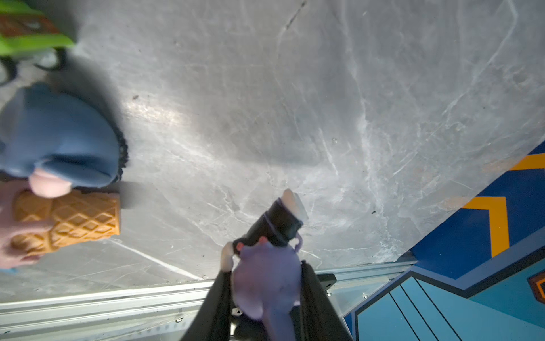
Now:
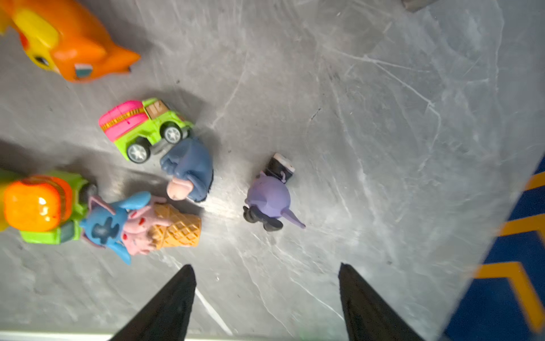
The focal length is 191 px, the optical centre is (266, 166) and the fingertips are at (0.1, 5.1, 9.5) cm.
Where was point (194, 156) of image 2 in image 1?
[42, 126]
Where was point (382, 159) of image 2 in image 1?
[398, 98]
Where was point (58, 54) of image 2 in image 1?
out of view
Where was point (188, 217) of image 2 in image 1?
[94, 202]
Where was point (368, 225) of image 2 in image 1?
[358, 181]
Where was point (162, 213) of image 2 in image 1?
[35, 211]
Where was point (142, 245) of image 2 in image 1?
[6, 264]
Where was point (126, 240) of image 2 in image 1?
out of view
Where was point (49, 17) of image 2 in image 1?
out of view
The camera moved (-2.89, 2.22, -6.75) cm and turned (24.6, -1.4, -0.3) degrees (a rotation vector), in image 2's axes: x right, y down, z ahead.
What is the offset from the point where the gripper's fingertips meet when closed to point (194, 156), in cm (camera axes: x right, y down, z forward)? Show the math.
In image 1: (42, 126)
Lens distortion: small
Corrected for the turn = (42, 126) rotated by (-24.6, 1.4, 0.3) degrees = (52, 208)
Disparity in x = 52 − 194 = -142 px
Pixels from centre = 52 − 266 = -214 px
Depth = (focal length × move right − pixels from centre × move ahead) / disparity = (191 × (-2.89) − (-214) × (-6.75)) / (-142) = (-551.99 − 1444.5) / (-142) = -1996.49 / (-142) = 14.1 cm
Right of the camera = (x − centre x) × depth / focal length = (194 − 266) × 14.1 / 191 = -5.3 cm
Down from the camera = (y − centre y) × depth / focal length = (156 − 166) × 14.1 / 191 = -0.7 cm
From the fingertips = (right, down, depth) − fingertips = (-5.3, -0.7, 14.1) − (0.1, 5.1, 9.5) = (-5.4, -5.8, 4.6) cm
If I closed now, would that point be between the fingertips? no
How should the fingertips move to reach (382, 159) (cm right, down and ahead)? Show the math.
In image 1: (398, 98)
Lens distortion: small, but non-square pixels can throw off triangulation
Estimated depth ≈ 20.4 cm
Right of the camera = (x − centre x) × depth / focal length = (382 − 266) × 20.4 / 191 = 12.4 cm
Down from the camera = (y − centre y) × depth / focal length = (159 − 166) × 20.4 / 191 = -0.7 cm
From the fingertips = (right, down, depth) − fingertips = (12.4, -0.7, 20.4) − (0.1, 5.1, 9.5) = (12.3, -5.8, 10.9) cm
If I closed now, would that point be between the fingertips? no
